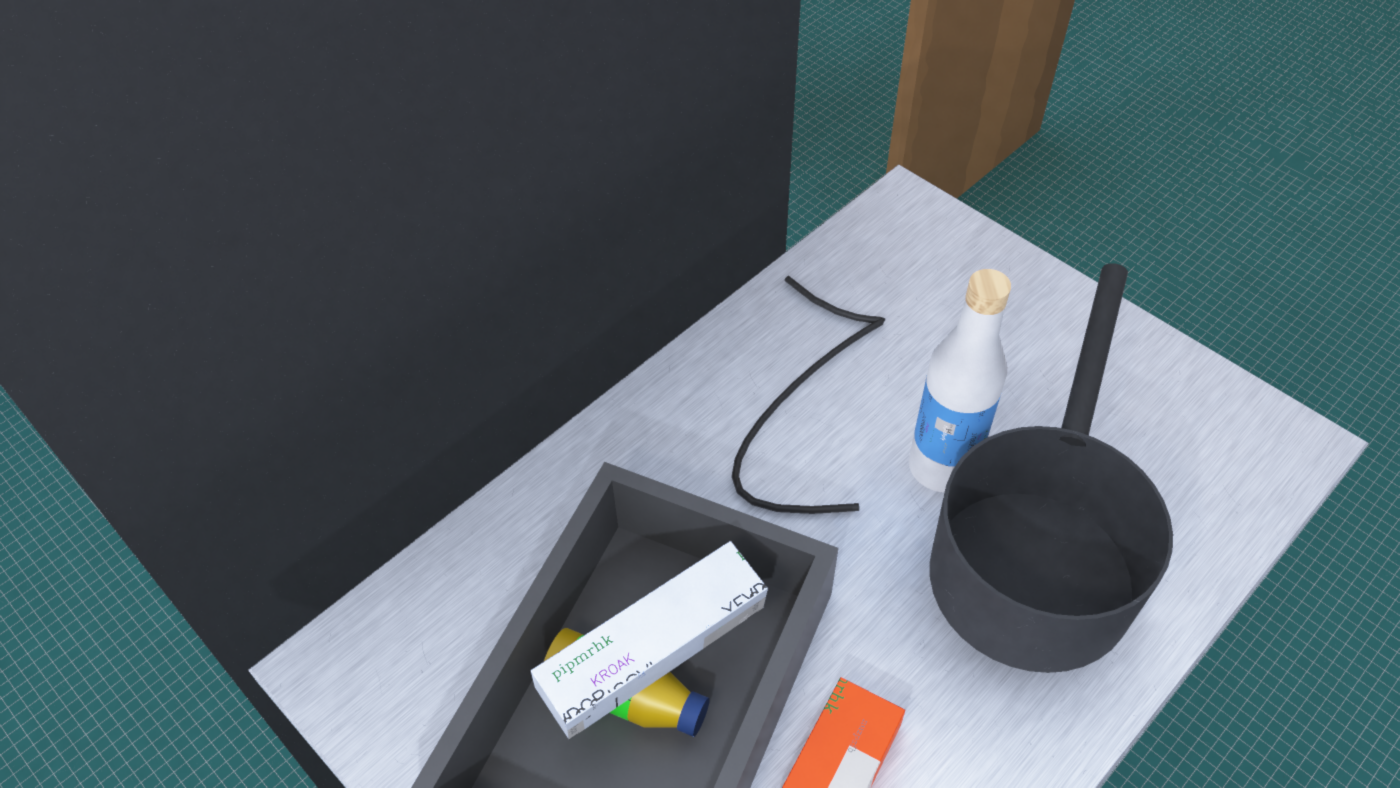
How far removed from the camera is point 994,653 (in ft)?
3.011

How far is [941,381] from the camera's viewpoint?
918mm

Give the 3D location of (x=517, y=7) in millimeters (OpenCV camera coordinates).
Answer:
(-148, -314, 964)

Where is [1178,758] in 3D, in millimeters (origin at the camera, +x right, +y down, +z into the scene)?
(662, 505, 1641)

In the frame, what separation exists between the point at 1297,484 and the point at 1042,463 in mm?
236

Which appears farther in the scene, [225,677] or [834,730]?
[225,677]

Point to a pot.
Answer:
(1052, 529)

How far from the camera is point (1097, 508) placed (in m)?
0.983

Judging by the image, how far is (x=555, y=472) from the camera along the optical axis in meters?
1.040

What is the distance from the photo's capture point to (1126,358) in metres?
1.108

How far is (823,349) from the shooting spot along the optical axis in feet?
3.674

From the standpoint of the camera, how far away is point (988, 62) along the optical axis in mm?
2073

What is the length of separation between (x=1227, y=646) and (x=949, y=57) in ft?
3.334

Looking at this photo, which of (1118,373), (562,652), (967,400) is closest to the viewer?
(562,652)

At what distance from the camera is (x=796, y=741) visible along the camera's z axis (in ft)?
2.916

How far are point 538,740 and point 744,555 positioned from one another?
0.695ft

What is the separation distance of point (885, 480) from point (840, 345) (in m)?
0.150

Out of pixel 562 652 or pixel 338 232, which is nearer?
pixel 562 652
